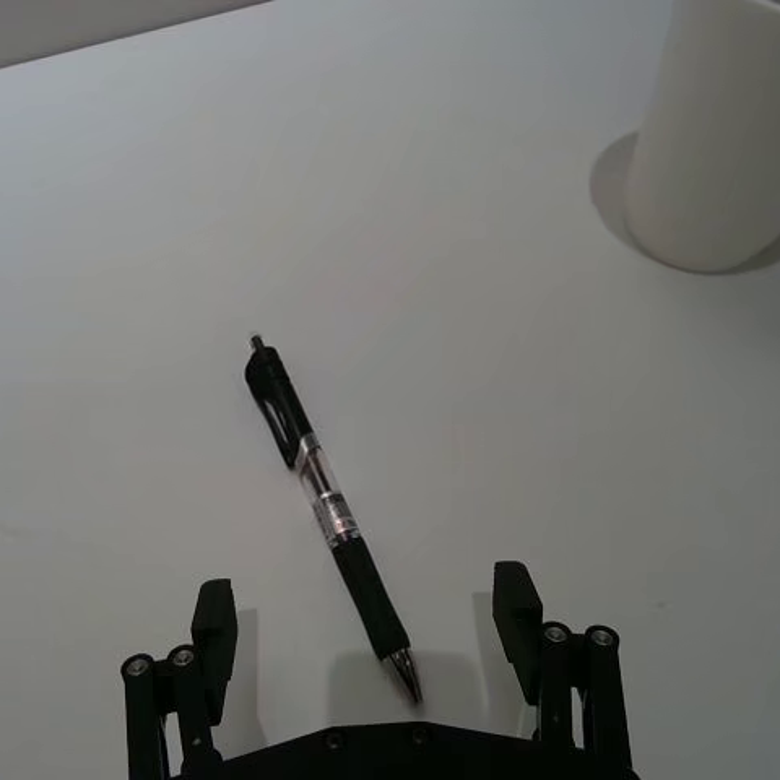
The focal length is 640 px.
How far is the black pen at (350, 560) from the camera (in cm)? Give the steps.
Actual size ≈ 14.2 cm
Endpoints: (250, 340), (415, 702)
Size in pixels = √((415 − 250)² + (702 − 340)²) = 398 px
Distance from the camera = focal length × actual size ÷ size in pixels = 640 × 14.2 ÷ 398 = 22.8 cm
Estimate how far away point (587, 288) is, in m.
0.269
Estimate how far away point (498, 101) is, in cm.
33.2
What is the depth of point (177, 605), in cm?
21.4
